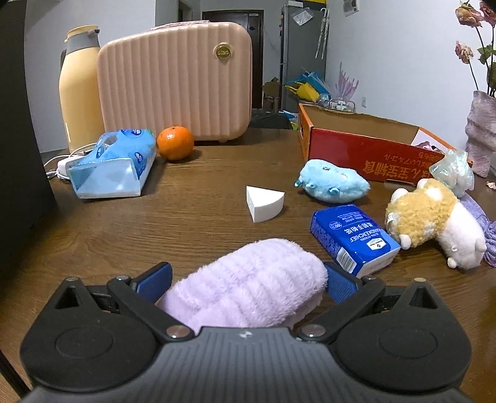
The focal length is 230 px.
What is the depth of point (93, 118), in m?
0.404
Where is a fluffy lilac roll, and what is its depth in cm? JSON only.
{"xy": [245, 294], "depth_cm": 10.7}
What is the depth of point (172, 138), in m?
0.344
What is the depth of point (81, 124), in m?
0.399
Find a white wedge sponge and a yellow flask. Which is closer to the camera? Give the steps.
White wedge sponge: pixel (264, 203), depth ≈ 23.4 cm
Yellow flask: pixel (81, 87), depth ≈ 35.2 cm
Depths: 23.4 < 35.2
Answer: white wedge sponge
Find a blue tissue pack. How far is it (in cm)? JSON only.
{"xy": [353, 240], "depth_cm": 17.6}
